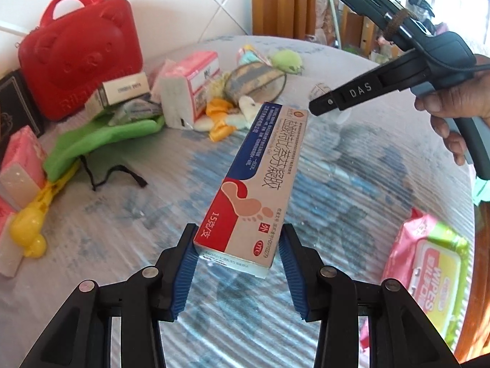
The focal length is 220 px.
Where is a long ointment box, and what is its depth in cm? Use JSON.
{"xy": [255, 185], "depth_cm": 12.2}
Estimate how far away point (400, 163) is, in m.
0.265
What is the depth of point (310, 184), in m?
0.247
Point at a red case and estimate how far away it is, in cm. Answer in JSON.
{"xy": [82, 58], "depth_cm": 33.9}
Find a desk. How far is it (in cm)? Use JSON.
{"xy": [136, 221], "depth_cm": 21.8}
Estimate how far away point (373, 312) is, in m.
0.058
